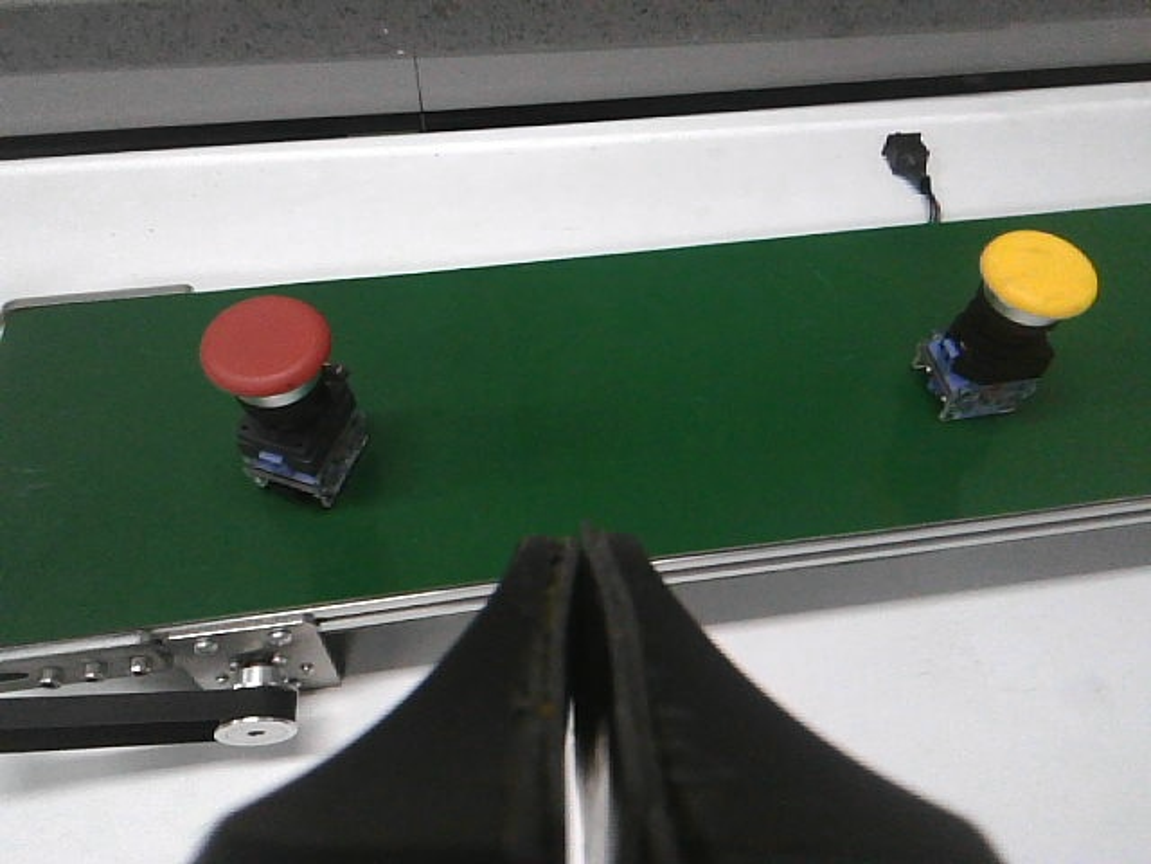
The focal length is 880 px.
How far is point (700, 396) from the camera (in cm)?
35.4
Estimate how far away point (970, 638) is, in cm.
37.4
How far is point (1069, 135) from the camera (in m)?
0.563
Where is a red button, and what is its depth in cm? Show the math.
Position in the image: (265, 346)
Opposite edges: (200, 346), (330, 346)
Apparent size = 330 - 200 = 130 px
Real size ≈ 3.8 cm
Depth = focal length · real size / apparent size = 880 · 3.8 / 130 = 25.7 cm
